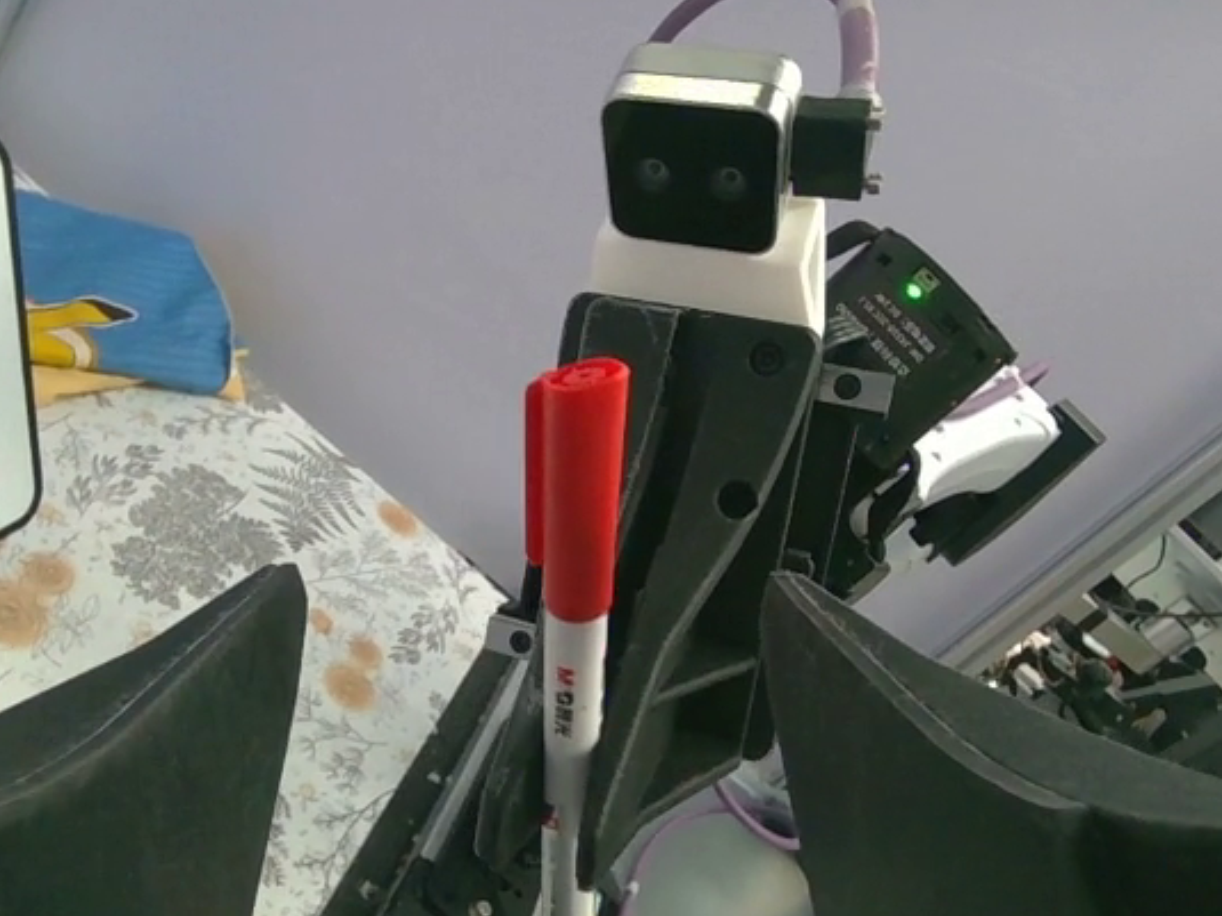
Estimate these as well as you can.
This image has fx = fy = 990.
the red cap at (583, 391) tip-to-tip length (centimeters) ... 4
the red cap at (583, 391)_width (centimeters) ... 1
